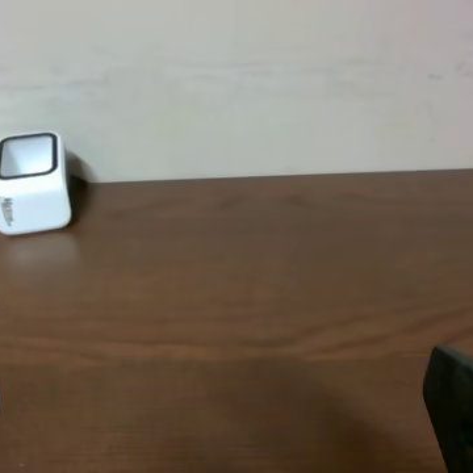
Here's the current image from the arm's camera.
Query: Estimate how far the small white box seen at x=26, y=181 sits to the left or right of the gripper tips. I need it in millimeters.
Result: The TCP must translate sideways to align with the small white box seen at x=26, y=181, by 197 mm to the left.
Query: How far must the end effector move forward until its tips are level with the small white box seen at x=26, y=181 in millimeters?
Result: The gripper's remaining advance to be level with the small white box seen at x=26, y=181 is 378 mm.
